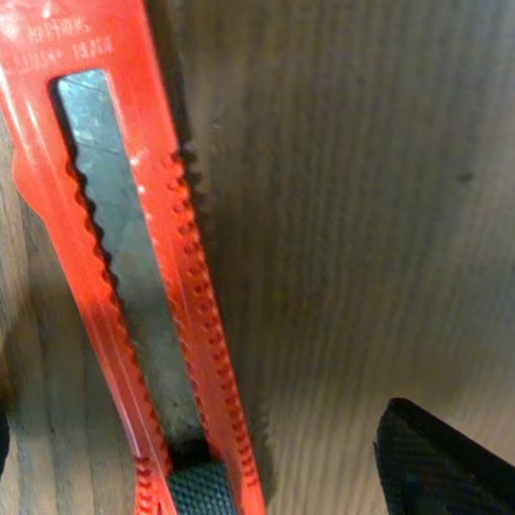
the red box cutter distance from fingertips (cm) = 7.4
